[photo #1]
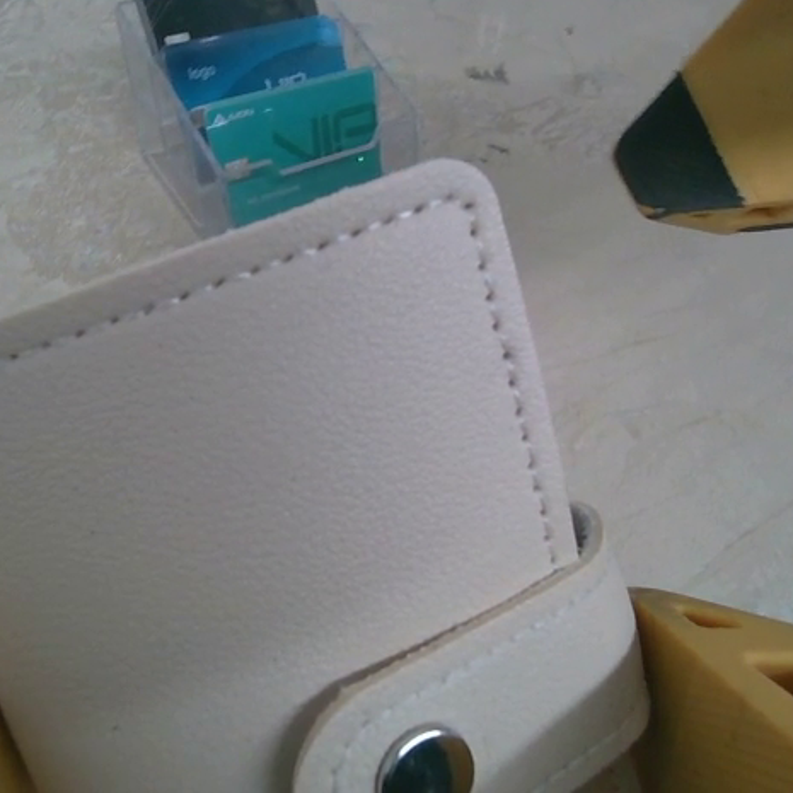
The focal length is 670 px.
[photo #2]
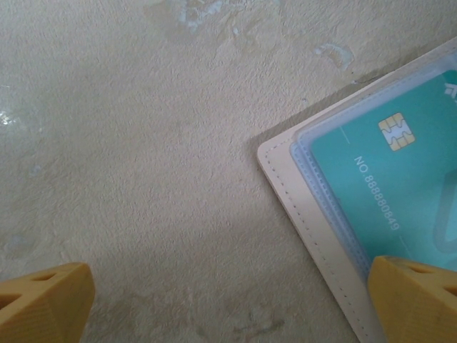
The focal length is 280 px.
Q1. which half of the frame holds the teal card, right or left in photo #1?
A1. left

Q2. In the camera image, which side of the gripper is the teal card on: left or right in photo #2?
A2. right

